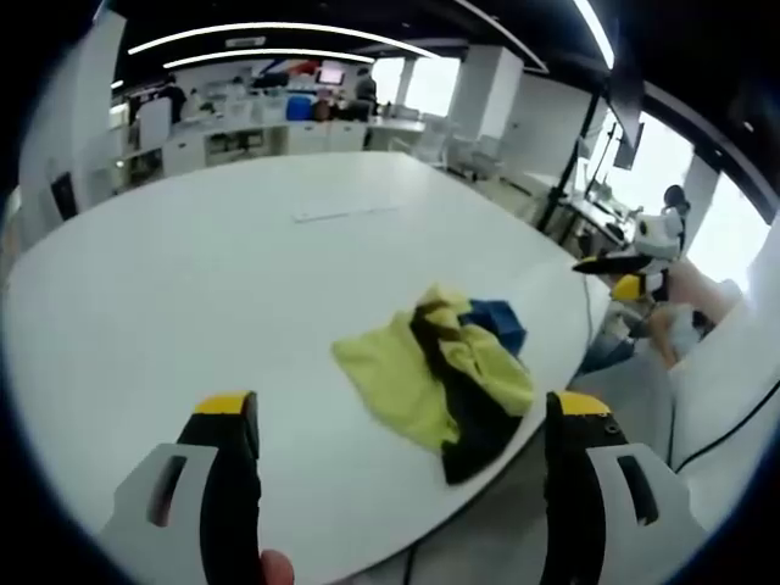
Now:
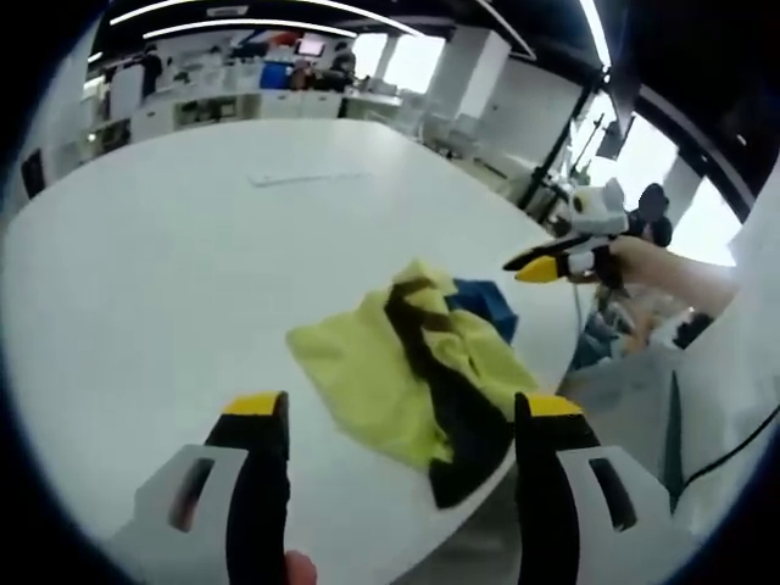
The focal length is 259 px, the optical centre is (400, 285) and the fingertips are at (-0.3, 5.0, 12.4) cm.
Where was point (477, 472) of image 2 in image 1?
[481, 454]
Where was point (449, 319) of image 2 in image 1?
[459, 332]
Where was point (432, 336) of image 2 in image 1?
[445, 346]
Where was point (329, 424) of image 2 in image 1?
[364, 416]
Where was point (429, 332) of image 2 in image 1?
[444, 342]
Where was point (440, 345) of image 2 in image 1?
[452, 352]
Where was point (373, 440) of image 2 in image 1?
[399, 428]
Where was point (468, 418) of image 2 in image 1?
[473, 409]
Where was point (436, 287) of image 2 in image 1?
[449, 307]
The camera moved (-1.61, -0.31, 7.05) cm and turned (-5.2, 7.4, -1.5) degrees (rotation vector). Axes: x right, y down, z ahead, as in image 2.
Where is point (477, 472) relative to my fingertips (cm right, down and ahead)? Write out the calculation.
In image 1: (481, 454)
Lens distortion: too large to triangulate
Estimated depth: about 17.9 cm
Right of the camera: about 6.9 cm
Down from the camera: about 16.7 cm
Offset = (right, down, depth) - fingertips = (6.9, 16.7, 17.9) - (-0.3, 5.0, 12.4) = (7.2, 11.7, 5.5) cm
Would closing now pinch that exact spot? no
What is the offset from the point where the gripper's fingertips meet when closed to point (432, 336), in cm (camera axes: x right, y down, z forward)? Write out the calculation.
In image 1: (445, 346)
Lens distortion: too large to triangulate
Estimated depth: about 23.6 cm
Right of the camera: about 3.0 cm
Down from the camera: about 4.8 cm
Offset = (right, down, depth) - fingertips = (3.0, 4.8, 23.6) - (-0.3, 5.0, 12.4) = (3.3, -0.2, 11.2) cm
Would closing now pinch that exact spot? no
